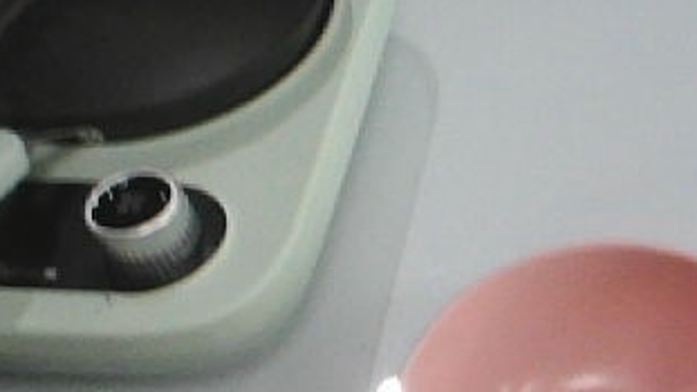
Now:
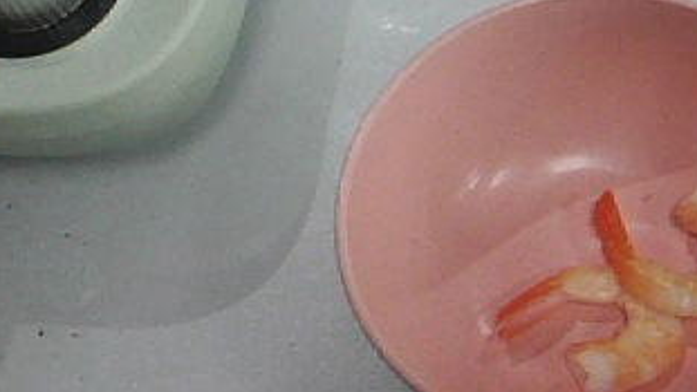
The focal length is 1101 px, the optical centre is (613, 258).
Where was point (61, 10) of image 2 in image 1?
[174, 257]
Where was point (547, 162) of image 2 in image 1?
[566, 381]
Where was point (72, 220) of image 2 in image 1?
out of view
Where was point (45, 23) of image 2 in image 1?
[160, 267]
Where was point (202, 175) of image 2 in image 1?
out of view
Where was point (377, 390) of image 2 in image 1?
out of view
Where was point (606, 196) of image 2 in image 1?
out of view
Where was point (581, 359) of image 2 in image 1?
out of view
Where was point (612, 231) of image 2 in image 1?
out of view
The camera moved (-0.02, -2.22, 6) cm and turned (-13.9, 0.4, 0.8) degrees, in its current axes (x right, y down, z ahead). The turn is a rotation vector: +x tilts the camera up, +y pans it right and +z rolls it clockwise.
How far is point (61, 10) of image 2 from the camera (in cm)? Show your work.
Same point in image 1: (174, 257)
Lens distortion: small
With the camera's turn undone = (174, 257) rotated by (13.9, -0.4, -0.8) degrees = (150, -9)
Parallax in x = 150 - 61 = 89 px
Pixels from centre = 150 - 613 = -463 px
Depth = (focal length × move right - pixels from centre × move ahead) / parallax = (1101 × (-0.02) - (-463) × 6) / 89 = (-22.02 - (-2778)) / 89 = 2755.98 / 89 = 31.0 cm
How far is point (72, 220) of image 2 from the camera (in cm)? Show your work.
Same point in image 1: out of view, so can't triangulate
Estimated depth ≈ 35.4 cm
